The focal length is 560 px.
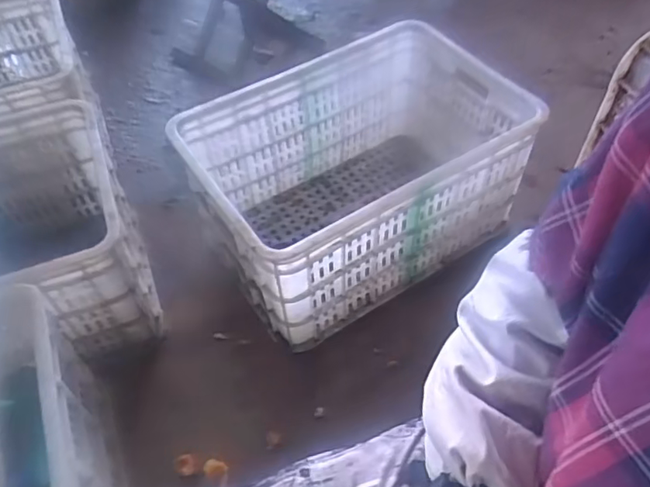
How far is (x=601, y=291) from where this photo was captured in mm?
282

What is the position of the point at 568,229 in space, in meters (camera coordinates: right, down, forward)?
(0.136, -0.008, 0.316)

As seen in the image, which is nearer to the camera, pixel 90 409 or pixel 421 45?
pixel 90 409

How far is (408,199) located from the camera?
0.82 metres

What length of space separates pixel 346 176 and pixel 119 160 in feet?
1.66

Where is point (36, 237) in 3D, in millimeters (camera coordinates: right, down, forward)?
(-577, -12, 1130)

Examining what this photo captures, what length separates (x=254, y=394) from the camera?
89.9 centimetres

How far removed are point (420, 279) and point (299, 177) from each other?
313mm

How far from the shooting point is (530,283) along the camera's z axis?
1.156ft

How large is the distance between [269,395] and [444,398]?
578 millimetres

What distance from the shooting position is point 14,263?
1141 millimetres

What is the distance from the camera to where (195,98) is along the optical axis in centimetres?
144.1

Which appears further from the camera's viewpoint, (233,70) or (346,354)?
(233,70)

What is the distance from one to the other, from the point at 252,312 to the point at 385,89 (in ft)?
1.64

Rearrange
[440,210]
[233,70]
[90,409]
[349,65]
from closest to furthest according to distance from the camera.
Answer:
1. [90,409]
2. [440,210]
3. [349,65]
4. [233,70]

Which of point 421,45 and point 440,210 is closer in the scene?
point 440,210

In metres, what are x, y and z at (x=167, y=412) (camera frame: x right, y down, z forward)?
(-0.242, 0.258, 0.864)

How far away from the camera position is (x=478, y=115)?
1033mm

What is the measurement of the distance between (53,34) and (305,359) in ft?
3.06

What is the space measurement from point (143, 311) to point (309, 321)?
10.94 inches

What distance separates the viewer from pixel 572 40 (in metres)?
1.74

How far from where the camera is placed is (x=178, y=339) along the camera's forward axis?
3.188 ft

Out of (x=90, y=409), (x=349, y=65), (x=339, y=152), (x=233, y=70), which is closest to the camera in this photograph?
(x=90, y=409)
